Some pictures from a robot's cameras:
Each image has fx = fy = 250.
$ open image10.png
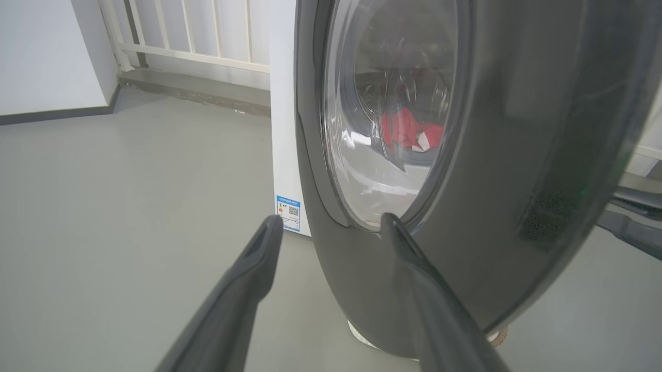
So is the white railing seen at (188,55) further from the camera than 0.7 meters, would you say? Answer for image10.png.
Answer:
yes
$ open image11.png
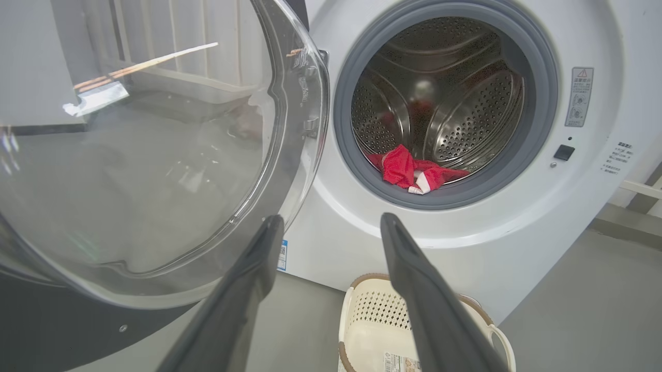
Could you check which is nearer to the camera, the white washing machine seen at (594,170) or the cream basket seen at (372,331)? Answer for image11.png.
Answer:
the white washing machine
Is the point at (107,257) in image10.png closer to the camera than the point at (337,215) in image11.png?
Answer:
no
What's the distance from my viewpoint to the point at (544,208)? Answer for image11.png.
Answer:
about 0.395 meters
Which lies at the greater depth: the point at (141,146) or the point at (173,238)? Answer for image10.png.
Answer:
the point at (141,146)
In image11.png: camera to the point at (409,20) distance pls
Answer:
about 0.340 meters
